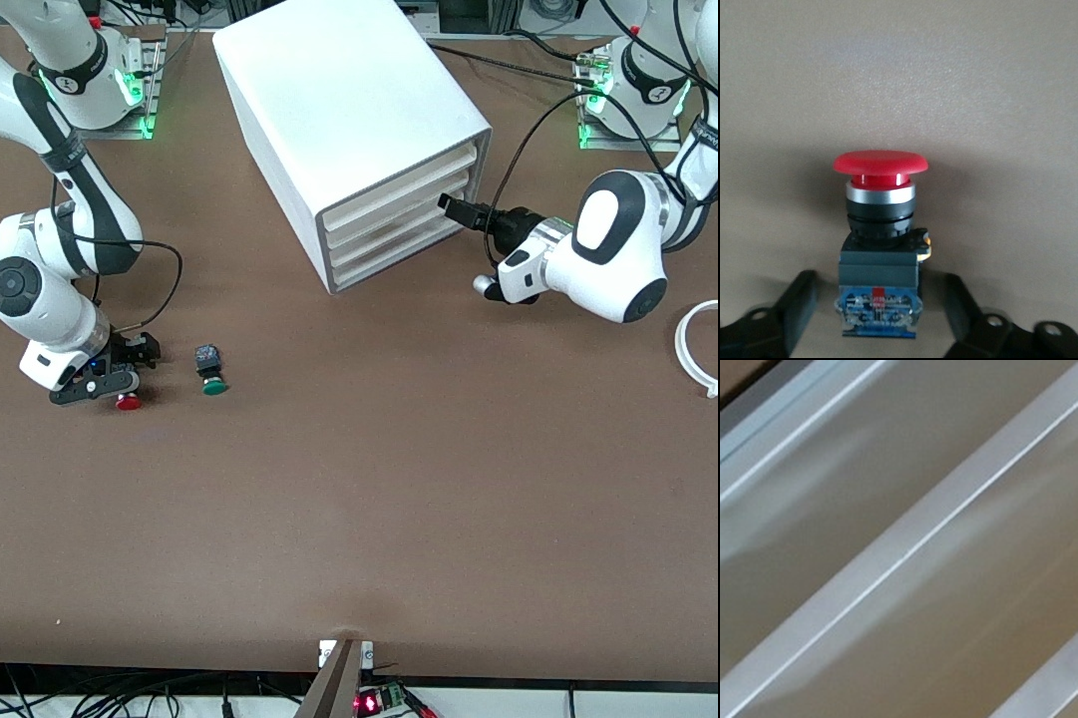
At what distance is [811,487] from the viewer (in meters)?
0.26

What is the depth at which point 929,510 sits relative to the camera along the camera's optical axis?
21.1 centimetres

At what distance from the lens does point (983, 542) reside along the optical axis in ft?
0.77

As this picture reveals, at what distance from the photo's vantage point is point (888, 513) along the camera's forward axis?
0.29 meters

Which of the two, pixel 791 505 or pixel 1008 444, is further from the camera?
pixel 791 505

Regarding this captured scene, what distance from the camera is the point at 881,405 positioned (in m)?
0.25

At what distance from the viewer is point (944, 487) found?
0.21 meters

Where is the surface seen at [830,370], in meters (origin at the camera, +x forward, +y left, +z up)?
(0.245, 0.025, 0.063)

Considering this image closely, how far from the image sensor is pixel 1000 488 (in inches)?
8.55

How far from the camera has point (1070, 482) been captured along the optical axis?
250 millimetres

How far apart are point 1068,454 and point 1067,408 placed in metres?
0.02

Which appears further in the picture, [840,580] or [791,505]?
[791,505]

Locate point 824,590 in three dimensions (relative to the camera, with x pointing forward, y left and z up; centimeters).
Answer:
(20.9, 2.4, -1.7)

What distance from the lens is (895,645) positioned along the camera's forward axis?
9.60 inches

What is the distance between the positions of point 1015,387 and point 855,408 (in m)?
0.08

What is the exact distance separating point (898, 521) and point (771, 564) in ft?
0.25

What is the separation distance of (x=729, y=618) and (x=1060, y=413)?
6.10 inches

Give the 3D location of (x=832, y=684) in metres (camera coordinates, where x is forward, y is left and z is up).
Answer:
(0.230, 0.024, -0.053)

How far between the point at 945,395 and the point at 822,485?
62mm

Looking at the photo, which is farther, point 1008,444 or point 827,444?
point 827,444
